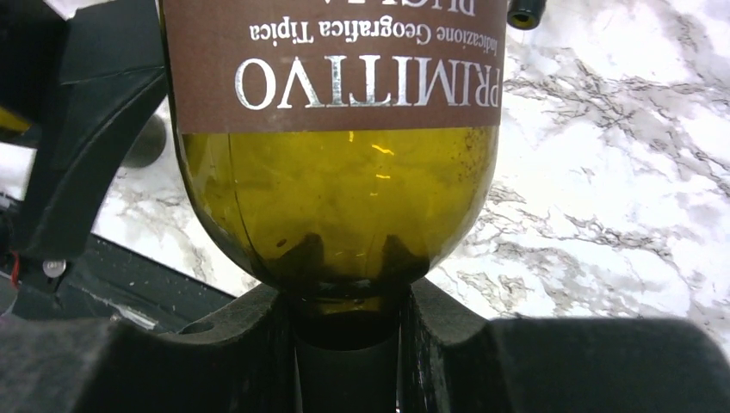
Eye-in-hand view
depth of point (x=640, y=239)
~36.1 centimetres

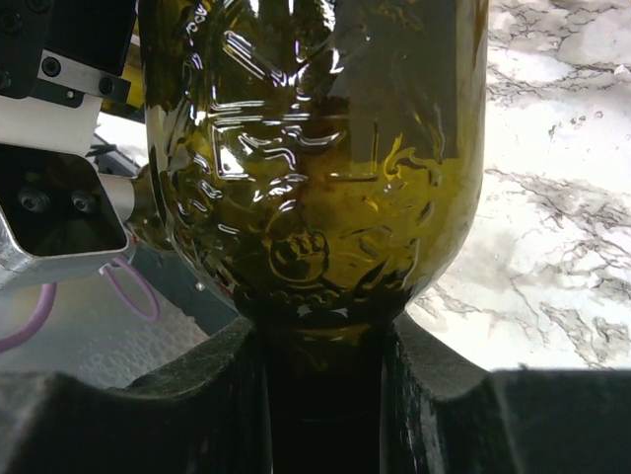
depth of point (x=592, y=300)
~32.9 centimetres

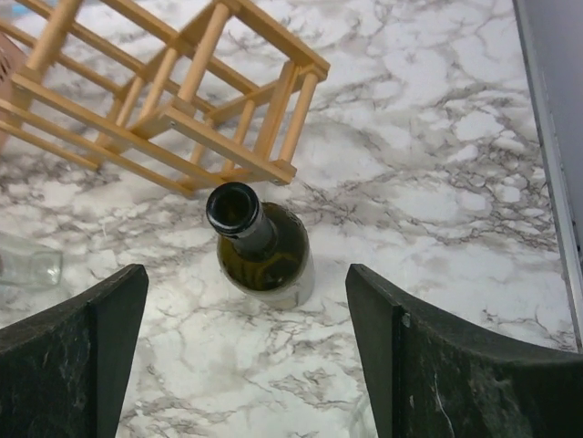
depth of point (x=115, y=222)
~53.0 centimetres

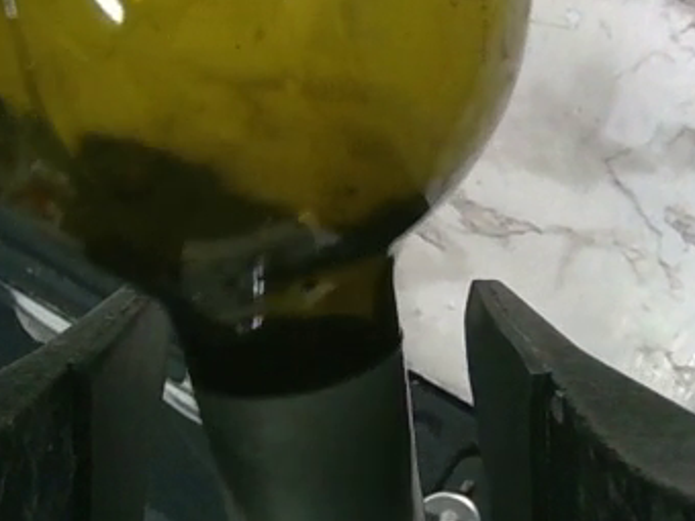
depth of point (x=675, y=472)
~7.1 centimetres

